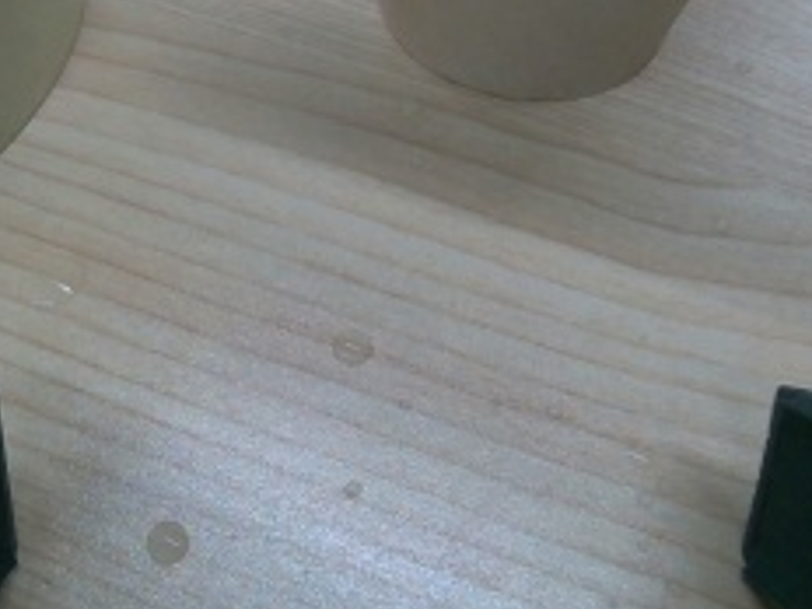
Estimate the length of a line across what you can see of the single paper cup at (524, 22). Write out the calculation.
Physical size ≈ 4.8 cm
Endpoints: (386, 22), (673, 22)
Size in pixels = 673 − 386 = 287 px
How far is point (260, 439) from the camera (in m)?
0.105
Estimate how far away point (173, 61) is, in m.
0.137
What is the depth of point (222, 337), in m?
0.112
